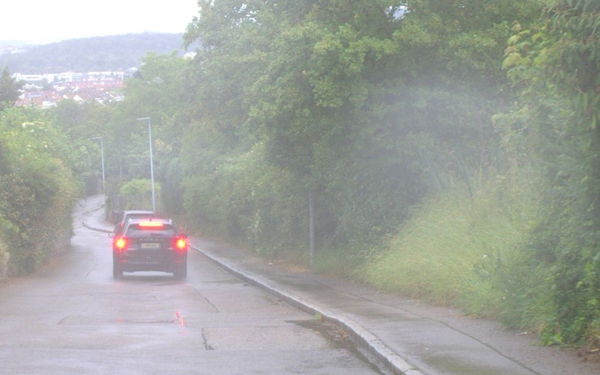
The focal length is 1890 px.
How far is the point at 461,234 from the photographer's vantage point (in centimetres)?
2767

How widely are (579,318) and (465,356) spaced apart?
1110mm

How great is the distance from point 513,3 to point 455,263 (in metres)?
11.1

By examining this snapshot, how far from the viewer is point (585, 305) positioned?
58.3 ft

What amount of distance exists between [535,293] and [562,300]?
3.53 ft

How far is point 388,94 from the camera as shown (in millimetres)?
33655

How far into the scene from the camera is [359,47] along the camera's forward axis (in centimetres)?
3305

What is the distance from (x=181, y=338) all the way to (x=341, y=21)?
13616 mm

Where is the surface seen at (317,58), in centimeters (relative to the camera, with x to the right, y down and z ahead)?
(31, -231, 3404)

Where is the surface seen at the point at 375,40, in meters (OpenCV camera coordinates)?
(1.36, -2.64, 34.19)

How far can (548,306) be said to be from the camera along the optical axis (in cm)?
1941

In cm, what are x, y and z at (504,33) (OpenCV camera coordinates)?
(376, -280, 3496)

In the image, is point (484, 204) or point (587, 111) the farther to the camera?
point (484, 204)

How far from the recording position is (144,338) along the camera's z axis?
23.1 metres

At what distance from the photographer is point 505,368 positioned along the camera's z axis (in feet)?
54.3

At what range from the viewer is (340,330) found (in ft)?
80.5

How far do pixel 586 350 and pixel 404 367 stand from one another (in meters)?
1.67

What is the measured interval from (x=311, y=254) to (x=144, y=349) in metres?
27.8

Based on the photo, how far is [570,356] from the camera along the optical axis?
17.0 metres
